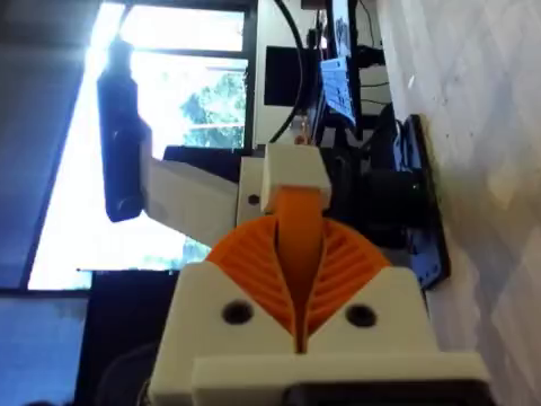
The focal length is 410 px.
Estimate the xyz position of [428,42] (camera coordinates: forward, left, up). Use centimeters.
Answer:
(42.4, -16.6, 16.9)

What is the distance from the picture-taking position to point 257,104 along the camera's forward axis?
2150mm

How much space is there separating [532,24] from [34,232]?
1937mm

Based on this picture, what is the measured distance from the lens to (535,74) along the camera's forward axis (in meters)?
0.259

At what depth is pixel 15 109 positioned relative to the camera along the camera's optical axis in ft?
6.470

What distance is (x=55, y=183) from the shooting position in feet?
6.211

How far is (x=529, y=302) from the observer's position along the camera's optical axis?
262 millimetres

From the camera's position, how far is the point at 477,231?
0.326 meters

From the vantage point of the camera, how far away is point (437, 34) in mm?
403

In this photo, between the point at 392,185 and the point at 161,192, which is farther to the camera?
the point at 392,185

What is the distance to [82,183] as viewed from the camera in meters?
1.927

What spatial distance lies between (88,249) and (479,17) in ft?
5.990

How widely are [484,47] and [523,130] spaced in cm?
8.9

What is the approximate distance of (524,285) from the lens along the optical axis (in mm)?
266

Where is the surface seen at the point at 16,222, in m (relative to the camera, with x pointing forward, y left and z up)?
(1.800, 1.081, -0.084)

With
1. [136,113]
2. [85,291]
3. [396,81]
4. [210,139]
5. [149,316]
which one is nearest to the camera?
[136,113]

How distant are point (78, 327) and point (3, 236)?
51.7 centimetres

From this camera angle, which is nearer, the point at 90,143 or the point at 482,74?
the point at 482,74

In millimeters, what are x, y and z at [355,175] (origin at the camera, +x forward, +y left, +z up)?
(396, -82, 27)

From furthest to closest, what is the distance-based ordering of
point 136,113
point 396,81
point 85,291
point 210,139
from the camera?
point 210,139
point 85,291
point 396,81
point 136,113

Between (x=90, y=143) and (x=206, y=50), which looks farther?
(x=206, y=50)

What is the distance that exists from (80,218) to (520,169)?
1.901 m

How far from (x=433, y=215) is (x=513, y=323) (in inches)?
5.19
